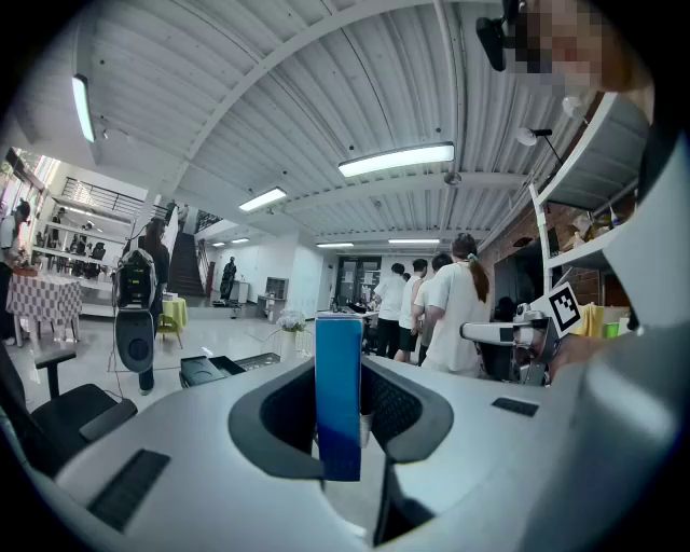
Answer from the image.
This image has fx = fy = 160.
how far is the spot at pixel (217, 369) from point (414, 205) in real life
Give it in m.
3.39
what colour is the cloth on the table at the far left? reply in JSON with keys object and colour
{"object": "tablecloth", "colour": "grey and white checkered"}
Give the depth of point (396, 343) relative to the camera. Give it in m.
2.22
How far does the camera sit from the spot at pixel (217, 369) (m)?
0.56
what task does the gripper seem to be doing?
Grasping or holding a blue box
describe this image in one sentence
A fisheye wrist view shows a gripper with a blue box between its dark jaws, in a bright workshop-like room with several people standing in the background.
